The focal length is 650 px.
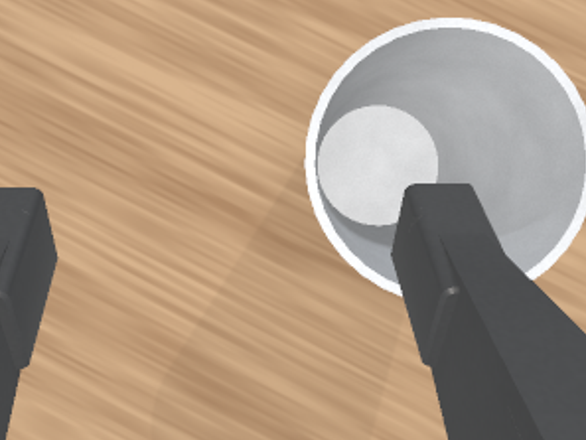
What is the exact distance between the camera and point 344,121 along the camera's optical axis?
298mm

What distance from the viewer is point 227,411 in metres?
0.307

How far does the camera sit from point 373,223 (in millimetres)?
303

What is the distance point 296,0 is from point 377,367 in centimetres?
17.3

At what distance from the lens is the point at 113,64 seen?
291mm

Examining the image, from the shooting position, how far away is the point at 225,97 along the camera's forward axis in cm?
29.7

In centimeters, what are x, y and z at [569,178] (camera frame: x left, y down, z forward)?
(-8.5, -1.3, 21.3)

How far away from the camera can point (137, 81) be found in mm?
293

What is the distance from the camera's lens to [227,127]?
0.977 ft

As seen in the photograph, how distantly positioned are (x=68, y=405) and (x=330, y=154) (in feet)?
0.551

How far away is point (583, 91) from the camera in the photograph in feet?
1.020

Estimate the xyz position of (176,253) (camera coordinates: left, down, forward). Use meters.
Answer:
(0.054, 0.015, 0.300)
